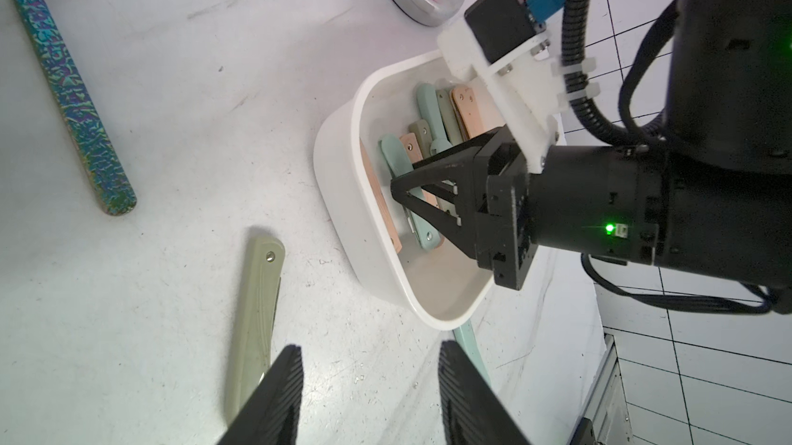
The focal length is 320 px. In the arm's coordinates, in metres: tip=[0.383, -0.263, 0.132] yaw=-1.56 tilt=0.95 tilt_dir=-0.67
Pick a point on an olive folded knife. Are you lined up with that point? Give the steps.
Olive folded knife: pixel (256, 323)
Going straight down, the gripper lands at: (359, 355)
Error right in the picture: about 0.013 m, after correcting for the viewing angle (in raw pixels, the point is left of the landing spot)
Error up in the picture: about -0.008 m, after correcting for the viewing angle (in raw pixels, the point is above the landing spot)
Picture right, in the arm's axes = (cos(yaw), sin(yaw)) = (cos(-1.56), sin(-1.56)) = (0.011, -1.000)
Picture up, in the arm's axes = (-sin(yaw), cos(yaw)) = (1.000, 0.011)
Move = error right * picture right + error up * picture up = 0.013 * (0.011, -1.000) + (-0.008) * (1.000, 0.011) = (-0.008, -0.013) m
Goal = tip + move = (0.383, -0.263) + (-0.008, -0.013) = (0.375, -0.276) m
Length of the move = sqrt((-0.008)^2 + (-0.013)^2) = 0.015 m
Lined up (within 0.02 m)? 0.015 < 0.02, so yes
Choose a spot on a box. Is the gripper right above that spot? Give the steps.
Box: pixel (331, 165)
Going straight down, the gripper lands at: (359, 355)
Error right in the picture: about 0.042 m, after correcting for the viewing angle (in raw pixels, the point is left of the landing spot)
Error up in the picture: about 0.076 m
Picture right, in the arm's axes = (cos(yaw), sin(yaw)) = (cos(-1.56), sin(-1.56)) = (0.011, -1.000)
Picture up, in the arm's axes = (-sin(yaw), cos(yaw)) = (1.000, 0.011)
Move = error right * picture right + error up * picture up = 0.042 * (0.011, -1.000) + 0.076 * (1.000, 0.011) = (0.076, -0.041) m
Goal = tip + move = (0.383, -0.263) + (0.076, -0.041) = (0.459, -0.304) m
Length of the move = sqrt(0.076^2 + (-0.041)^2) = 0.086 m
Lined up (within 0.02 m)? 0.086 >= 0.02, so no
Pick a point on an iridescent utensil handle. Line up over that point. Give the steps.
Iridescent utensil handle: pixel (61, 73)
Going straight down, the gripper lands at: (359, 355)
Error right in the picture: about -0.083 m
Error up in the picture: about 0.102 m
Picture right, in the arm's axes = (cos(yaw), sin(yaw)) = (cos(-1.56), sin(-1.56)) = (0.011, -1.000)
Picture up, in the arm's axes = (-sin(yaw), cos(yaw)) = (1.000, 0.011)
Move = error right * picture right + error up * picture up = -0.083 * (0.011, -1.000) + 0.102 * (1.000, 0.011) = (0.101, 0.084) m
Goal = tip + move = (0.383, -0.263) + (0.101, 0.084) = (0.484, -0.179) m
Length of the move = sqrt(0.101^2 + 0.084^2) = 0.131 m
Lined up before the move (within 0.02 m)? 0.131 >= 0.02, so no
